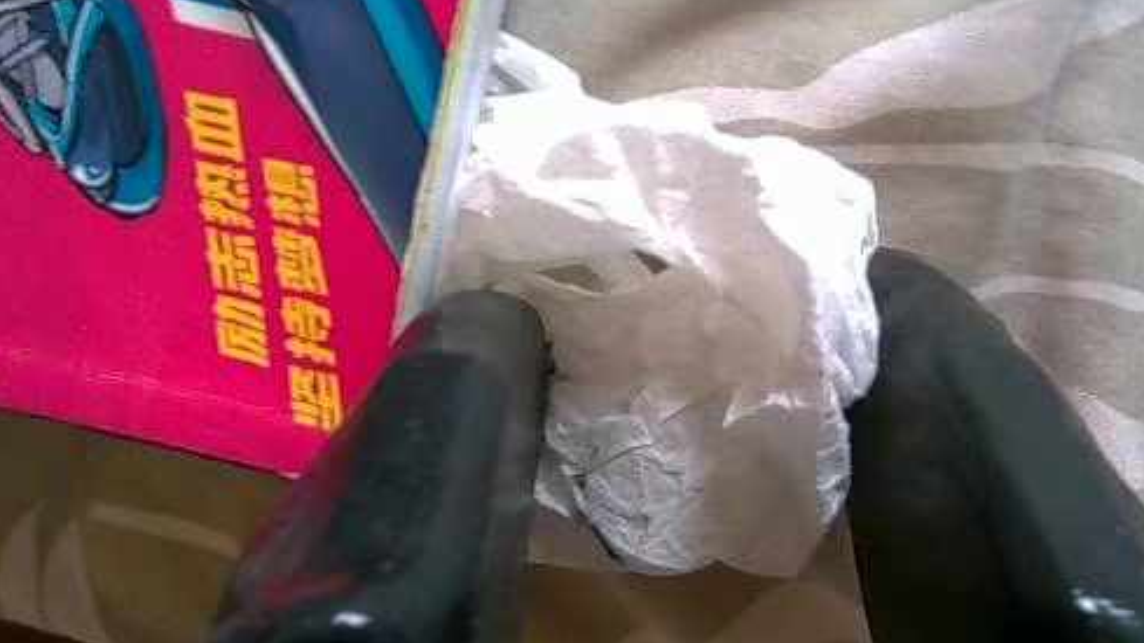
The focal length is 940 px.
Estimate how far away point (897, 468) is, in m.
0.082
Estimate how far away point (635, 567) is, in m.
0.101
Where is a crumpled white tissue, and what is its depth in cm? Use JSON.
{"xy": [681, 234], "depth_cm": 9.3}
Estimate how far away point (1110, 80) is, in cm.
9.9
